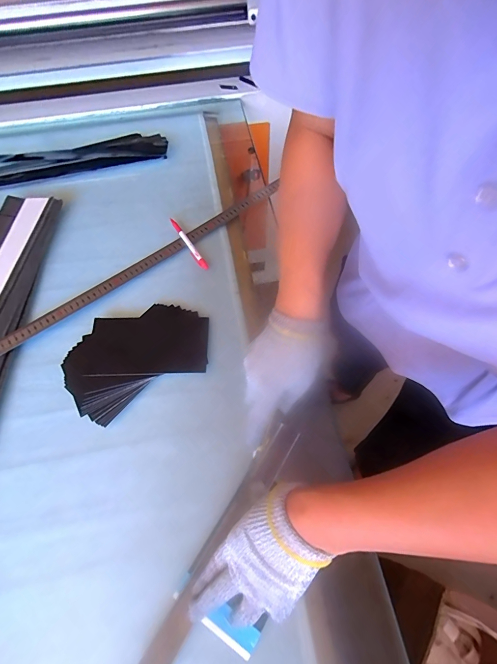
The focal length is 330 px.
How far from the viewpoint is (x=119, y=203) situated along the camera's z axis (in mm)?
679

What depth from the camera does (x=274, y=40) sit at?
27.8 cm

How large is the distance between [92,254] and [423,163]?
59.3 cm

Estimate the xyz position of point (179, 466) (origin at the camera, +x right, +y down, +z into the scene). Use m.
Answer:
(-0.089, 0.173, 0.429)

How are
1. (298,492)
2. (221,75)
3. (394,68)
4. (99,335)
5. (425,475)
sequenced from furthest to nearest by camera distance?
(221,75) → (99,335) → (298,492) → (425,475) → (394,68)

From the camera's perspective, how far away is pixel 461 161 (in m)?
0.162

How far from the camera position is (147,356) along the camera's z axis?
0.497 meters

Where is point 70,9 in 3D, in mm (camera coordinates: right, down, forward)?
(-367, -666, 687)

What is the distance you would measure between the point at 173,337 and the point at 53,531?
11.28 inches

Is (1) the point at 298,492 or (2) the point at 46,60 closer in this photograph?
(1) the point at 298,492

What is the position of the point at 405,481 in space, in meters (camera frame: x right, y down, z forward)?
(0.115, 0.109, 0.243)

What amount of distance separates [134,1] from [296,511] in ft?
3.246

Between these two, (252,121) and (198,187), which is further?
(252,121)

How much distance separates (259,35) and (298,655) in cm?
58.5

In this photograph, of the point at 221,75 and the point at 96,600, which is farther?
the point at 221,75

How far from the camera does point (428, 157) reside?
0.562 ft

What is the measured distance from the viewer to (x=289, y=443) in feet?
1.415

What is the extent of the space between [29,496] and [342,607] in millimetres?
396

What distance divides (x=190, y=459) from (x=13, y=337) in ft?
1.097

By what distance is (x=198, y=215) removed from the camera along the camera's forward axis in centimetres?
70.8

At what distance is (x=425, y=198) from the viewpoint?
0.185 metres

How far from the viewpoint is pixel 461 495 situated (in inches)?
8.25

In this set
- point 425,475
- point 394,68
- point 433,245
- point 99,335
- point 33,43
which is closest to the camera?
point 394,68
